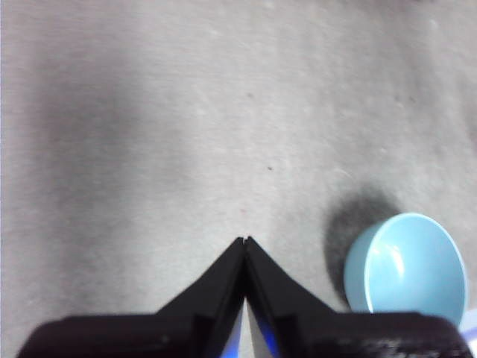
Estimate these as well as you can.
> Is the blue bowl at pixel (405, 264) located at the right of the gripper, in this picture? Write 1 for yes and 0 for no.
1
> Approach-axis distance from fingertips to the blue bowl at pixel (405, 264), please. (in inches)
7.7 inches
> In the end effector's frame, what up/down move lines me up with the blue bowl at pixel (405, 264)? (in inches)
5.4 inches down
